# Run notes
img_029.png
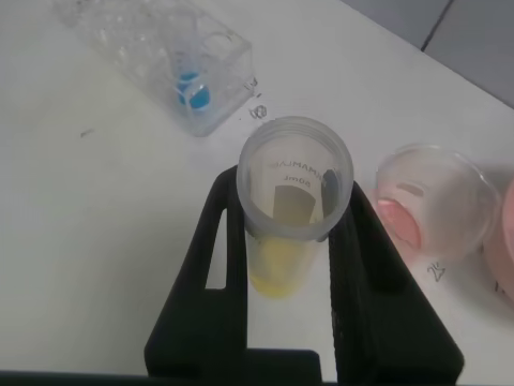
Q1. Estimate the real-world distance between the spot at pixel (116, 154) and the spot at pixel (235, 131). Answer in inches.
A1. 5.0

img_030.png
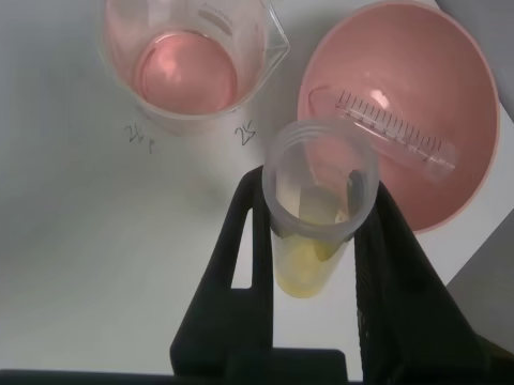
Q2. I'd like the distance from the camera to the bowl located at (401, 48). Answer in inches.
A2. 9.8

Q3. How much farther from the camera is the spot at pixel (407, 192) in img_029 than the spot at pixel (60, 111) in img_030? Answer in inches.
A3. 2.8

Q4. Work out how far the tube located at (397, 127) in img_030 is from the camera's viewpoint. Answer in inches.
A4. 10.4

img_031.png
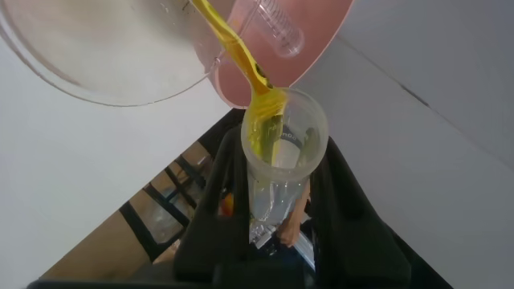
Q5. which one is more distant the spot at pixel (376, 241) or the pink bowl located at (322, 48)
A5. pink bowl located at (322, 48)

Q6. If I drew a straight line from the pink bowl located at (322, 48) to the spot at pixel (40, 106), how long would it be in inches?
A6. 9.5

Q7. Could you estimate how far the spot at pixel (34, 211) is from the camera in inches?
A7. 10.1

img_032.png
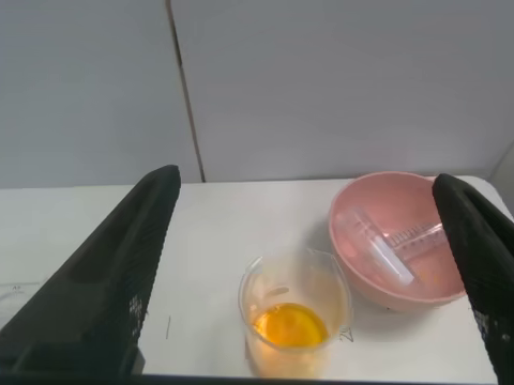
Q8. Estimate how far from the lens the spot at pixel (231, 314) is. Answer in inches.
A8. 13.6

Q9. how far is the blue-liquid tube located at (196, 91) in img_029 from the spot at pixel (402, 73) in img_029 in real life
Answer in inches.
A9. 9.4

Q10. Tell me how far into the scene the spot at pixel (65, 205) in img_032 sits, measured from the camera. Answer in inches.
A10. 17.7

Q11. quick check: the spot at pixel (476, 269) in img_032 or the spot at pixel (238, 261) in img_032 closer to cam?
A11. spot at pixel (476, 269) in img_032

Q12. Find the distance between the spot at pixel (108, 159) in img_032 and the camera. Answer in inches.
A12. 17.1

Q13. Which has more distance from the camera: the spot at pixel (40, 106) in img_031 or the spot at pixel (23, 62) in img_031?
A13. spot at pixel (40, 106) in img_031

